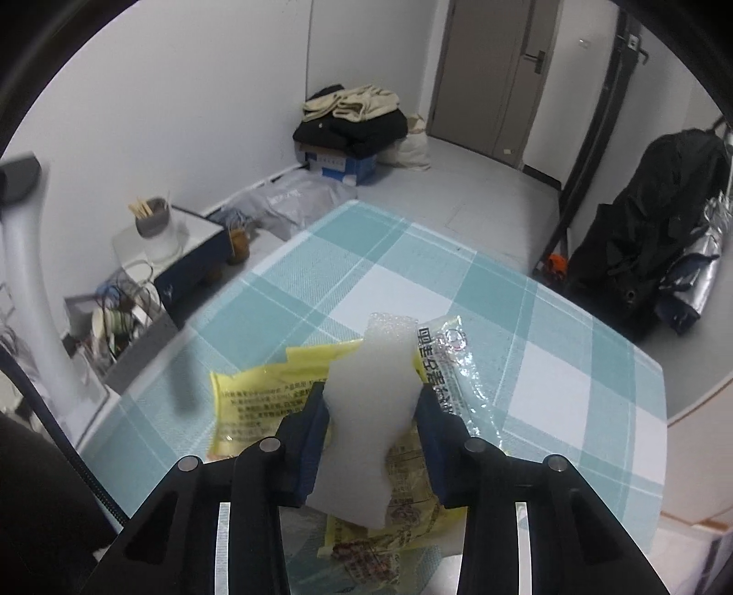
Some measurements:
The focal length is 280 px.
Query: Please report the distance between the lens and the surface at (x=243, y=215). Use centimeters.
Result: approx. 78.5 centimeters
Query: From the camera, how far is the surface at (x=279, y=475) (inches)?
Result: approx. 2.7 inches
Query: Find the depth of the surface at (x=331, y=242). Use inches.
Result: approx. 9.9 inches
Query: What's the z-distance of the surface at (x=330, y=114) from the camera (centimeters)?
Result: approx. 87.9 centimeters
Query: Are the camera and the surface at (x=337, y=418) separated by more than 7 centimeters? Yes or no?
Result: yes
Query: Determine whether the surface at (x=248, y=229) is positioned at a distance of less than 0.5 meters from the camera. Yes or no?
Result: no
